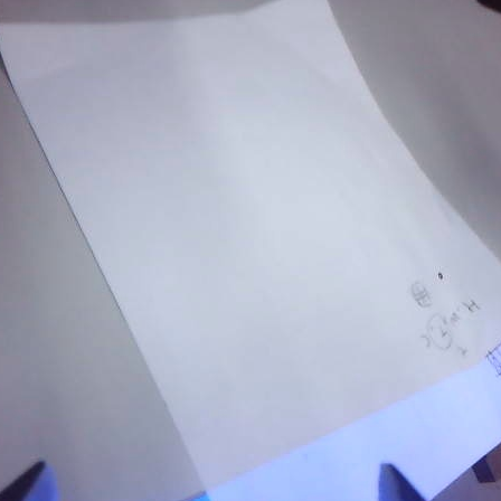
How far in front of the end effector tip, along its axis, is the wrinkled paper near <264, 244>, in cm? 16.4 cm.
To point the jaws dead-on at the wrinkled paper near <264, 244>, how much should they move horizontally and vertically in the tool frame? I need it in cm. Right 0.8 cm; down 3.4 cm.
